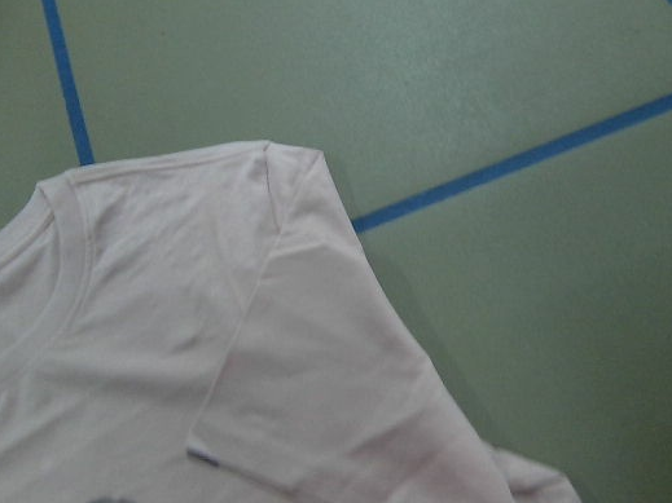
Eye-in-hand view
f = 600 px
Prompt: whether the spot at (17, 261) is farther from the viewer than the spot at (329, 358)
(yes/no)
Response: yes

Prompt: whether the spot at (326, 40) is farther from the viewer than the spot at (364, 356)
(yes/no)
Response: yes

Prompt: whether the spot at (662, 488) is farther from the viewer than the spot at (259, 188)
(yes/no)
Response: no

